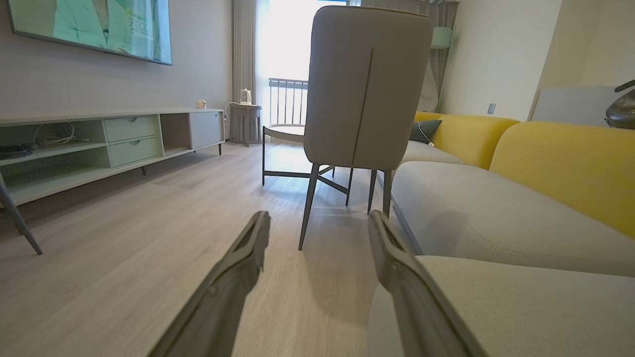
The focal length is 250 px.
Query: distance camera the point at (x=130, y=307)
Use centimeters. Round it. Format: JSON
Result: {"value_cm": 74}
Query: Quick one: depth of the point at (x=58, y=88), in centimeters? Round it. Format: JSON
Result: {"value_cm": 143}
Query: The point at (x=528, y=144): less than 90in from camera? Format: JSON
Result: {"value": true}
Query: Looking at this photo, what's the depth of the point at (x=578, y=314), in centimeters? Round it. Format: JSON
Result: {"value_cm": 35}
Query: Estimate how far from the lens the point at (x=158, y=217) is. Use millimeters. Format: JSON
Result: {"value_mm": 1277}
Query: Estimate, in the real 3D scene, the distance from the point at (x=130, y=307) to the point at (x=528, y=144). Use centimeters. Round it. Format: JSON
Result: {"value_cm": 190}
